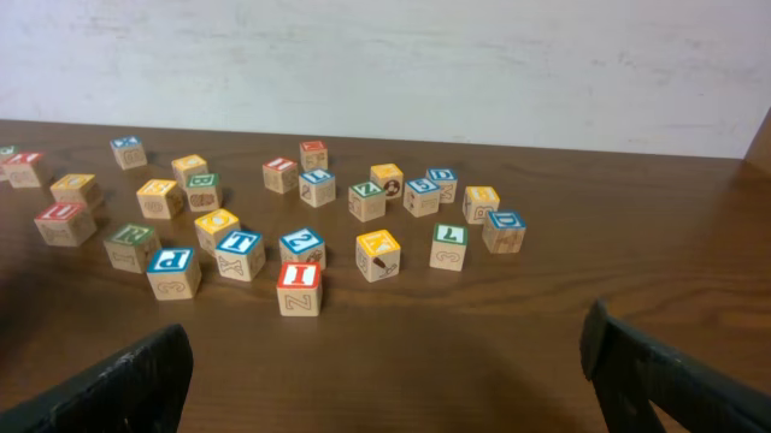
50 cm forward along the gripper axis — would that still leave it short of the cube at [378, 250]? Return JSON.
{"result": false}
